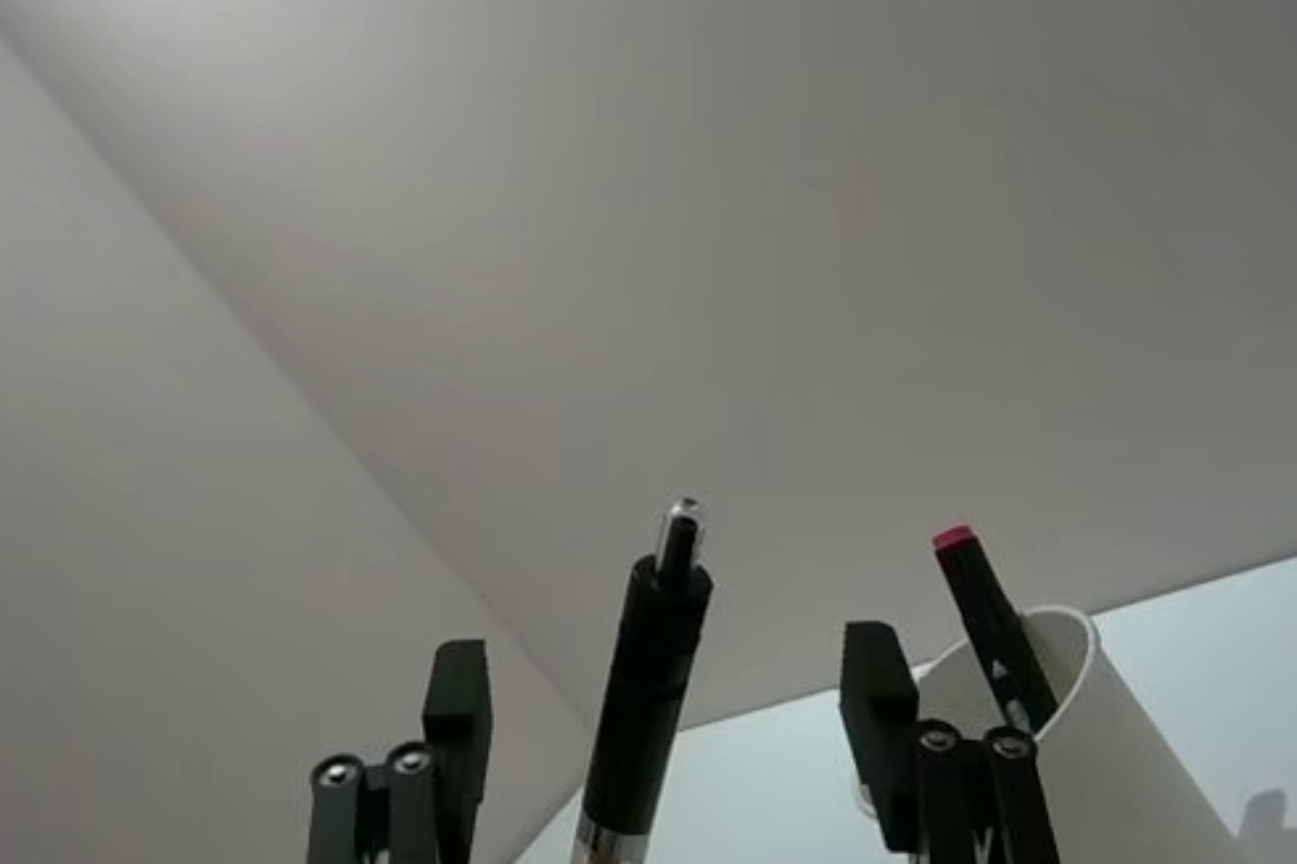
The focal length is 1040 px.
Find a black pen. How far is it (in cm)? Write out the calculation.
Pixel: (672, 587)
Edges: (606, 692), (681, 710)
Apparent size = √((681 - 606)² + (710 - 692)²) = 77 px
Real size ≈ 1.2 cm
Distance = focal length × real size / apparent size = 1040 × 1.2 / 77 = 16.2 cm
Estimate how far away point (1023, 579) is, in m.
0.573
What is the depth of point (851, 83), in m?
0.480
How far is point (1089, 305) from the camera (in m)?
0.467
